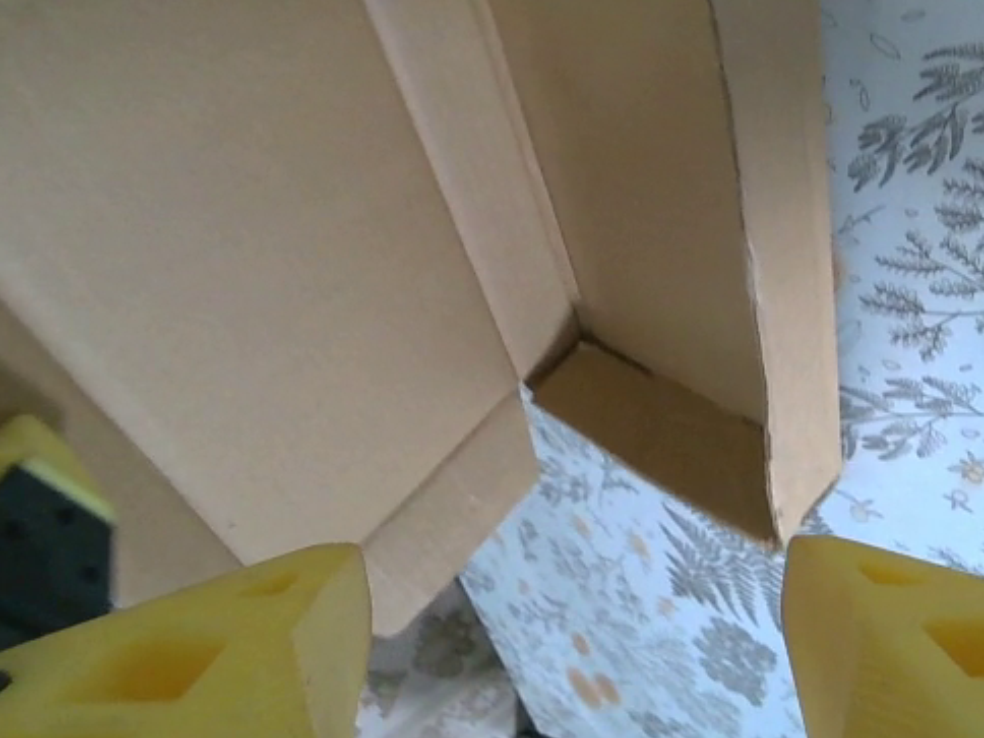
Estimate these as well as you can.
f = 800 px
the box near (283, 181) offset left or right of the gripper (cm; count right as positive): -10.4
forward fingertip travel left to the box (cm): 21.0
